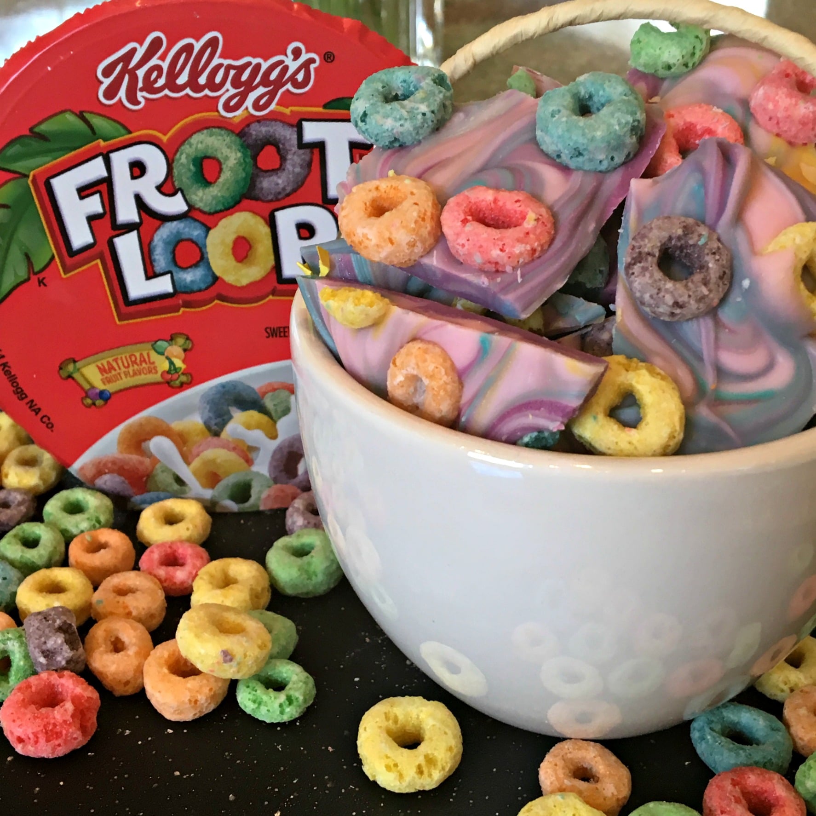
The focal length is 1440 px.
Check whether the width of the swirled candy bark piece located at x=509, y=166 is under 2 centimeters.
no
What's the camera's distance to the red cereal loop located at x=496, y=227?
19.7 centimeters.
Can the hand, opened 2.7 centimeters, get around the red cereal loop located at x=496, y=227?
yes
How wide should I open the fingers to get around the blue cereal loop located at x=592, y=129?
1.5 centimeters wide.
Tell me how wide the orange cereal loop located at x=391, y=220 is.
Something like 1.4 centimeters.
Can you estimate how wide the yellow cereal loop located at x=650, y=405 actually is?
Around 1.5 centimeters, I'd say.
